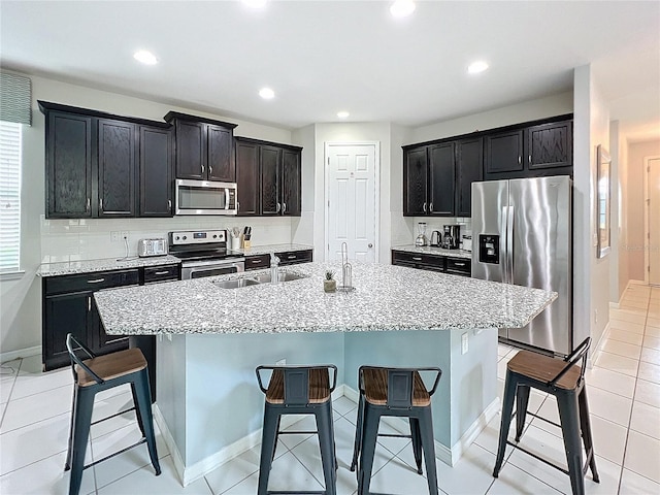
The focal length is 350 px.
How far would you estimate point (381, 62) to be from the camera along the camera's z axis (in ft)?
10.3

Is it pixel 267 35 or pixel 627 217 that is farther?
pixel 627 217

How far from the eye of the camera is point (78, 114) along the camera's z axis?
135 inches

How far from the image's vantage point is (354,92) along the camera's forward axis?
389cm

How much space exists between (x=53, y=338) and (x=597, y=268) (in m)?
5.25

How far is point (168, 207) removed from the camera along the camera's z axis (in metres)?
4.09

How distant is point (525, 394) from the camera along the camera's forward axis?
7.02ft

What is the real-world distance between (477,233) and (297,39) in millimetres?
2724

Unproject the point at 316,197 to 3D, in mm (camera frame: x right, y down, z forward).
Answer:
(-204, -734, 5176)

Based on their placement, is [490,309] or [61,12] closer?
[490,309]

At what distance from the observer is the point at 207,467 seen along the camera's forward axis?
1.95 m

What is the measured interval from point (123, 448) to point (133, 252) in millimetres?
2523

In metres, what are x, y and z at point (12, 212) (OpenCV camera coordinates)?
(-3.05, -0.33, 3.39)

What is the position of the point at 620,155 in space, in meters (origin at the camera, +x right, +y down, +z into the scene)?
(4.47, -1.42, 5.43)

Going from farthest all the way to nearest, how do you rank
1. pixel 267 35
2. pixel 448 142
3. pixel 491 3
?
pixel 448 142, pixel 267 35, pixel 491 3

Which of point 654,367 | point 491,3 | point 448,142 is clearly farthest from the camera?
point 448,142

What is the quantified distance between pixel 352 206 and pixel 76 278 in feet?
11.1

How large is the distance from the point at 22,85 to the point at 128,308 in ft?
9.91

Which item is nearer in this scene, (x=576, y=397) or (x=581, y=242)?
(x=576, y=397)

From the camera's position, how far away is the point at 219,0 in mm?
2240

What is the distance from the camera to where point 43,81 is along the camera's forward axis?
346cm

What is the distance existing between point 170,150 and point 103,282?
5.36ft

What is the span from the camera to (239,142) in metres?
4.73
